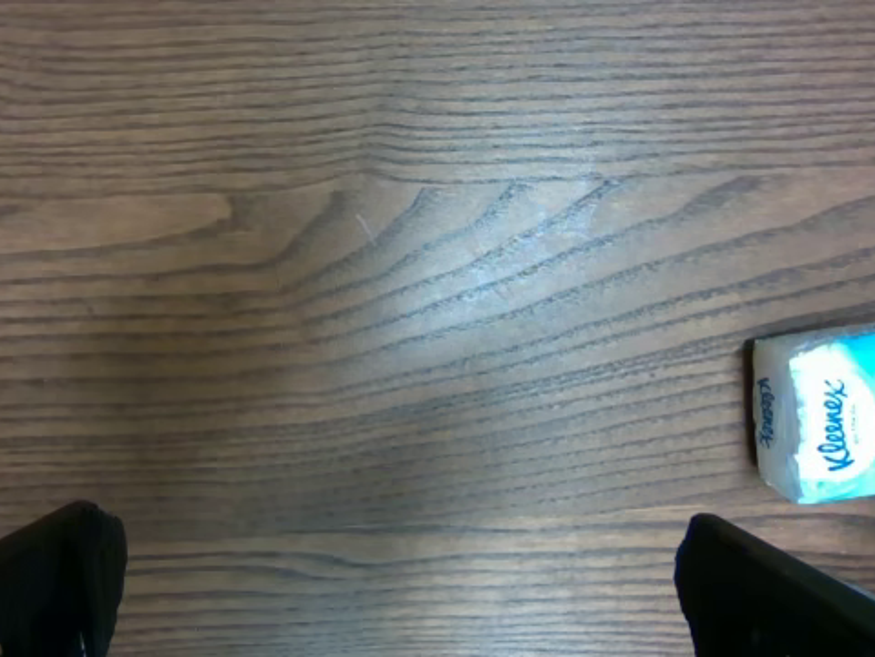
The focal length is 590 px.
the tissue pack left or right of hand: right
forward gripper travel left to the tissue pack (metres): 0.09
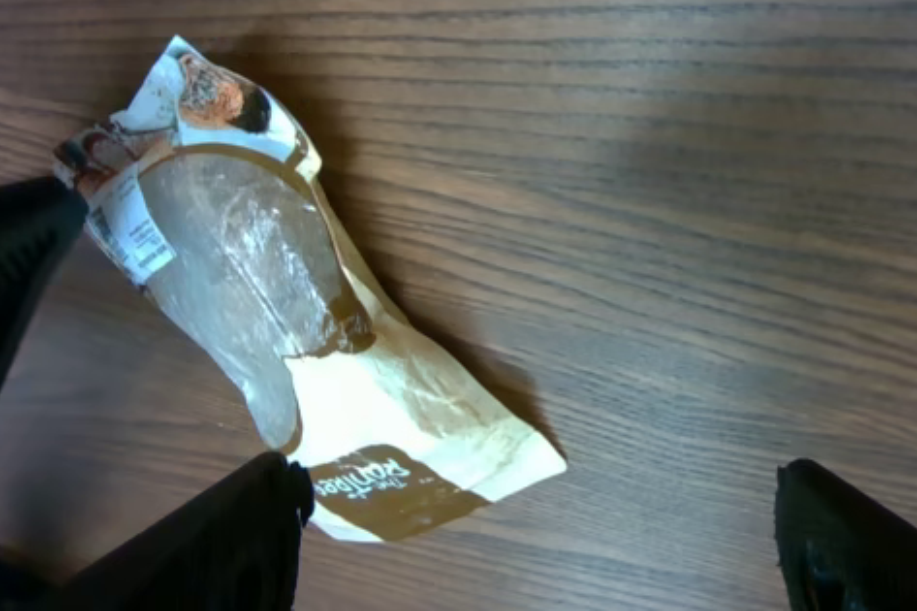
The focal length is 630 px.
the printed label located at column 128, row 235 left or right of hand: left
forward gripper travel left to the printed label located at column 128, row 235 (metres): 0.15
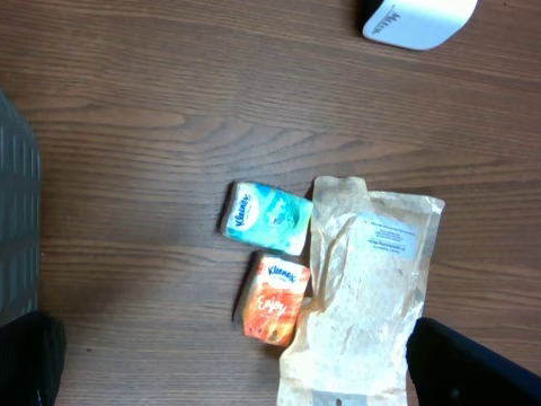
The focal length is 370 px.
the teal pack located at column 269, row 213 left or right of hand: right
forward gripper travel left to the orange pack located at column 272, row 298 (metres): 0.19
